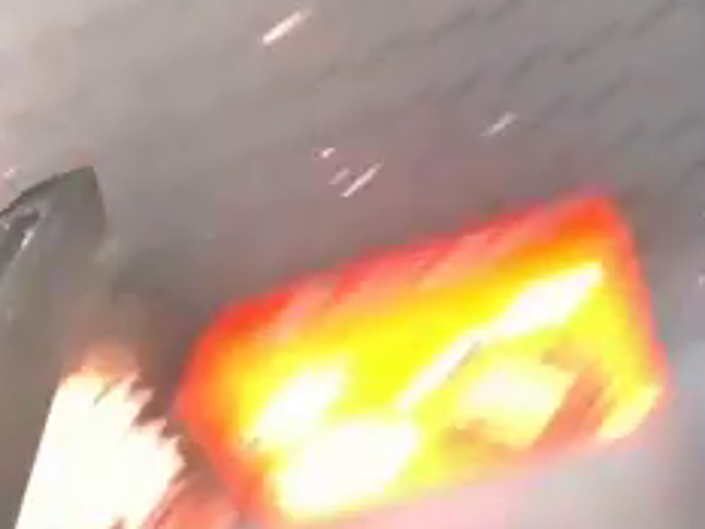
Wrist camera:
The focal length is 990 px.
**Question:** Camera distance of the surface at (518, 512)? Tell me briefly.
**Answer:** Close to 22.1 cm.

**Question:** Not the pixel distance, the real one: how far is the surface at (561, 451) from the orange box at (425, 367)? Answer in a sentence.
**Answer:** I'd say 4.0 cm.

**Question:** Compute the norm of the vector from the surface at (476, 270) to the surface at (518, 512). Tell me briefly.
**Answer:** About 6.6 cm, straight-line.

**Question:** Check whether the distance from the camera to the surface at (476, 270) is below 8.8 cm.
**Answer:** No

**Question:** Would you say the surface at (164, 258) lies more than 46 cm from where the camera is?
**Answer:** No

**Question:** Distance of the orange box at (425, 367) from the lens? Tell me briefly.
**Answer:** Roughly 19.4 cm.

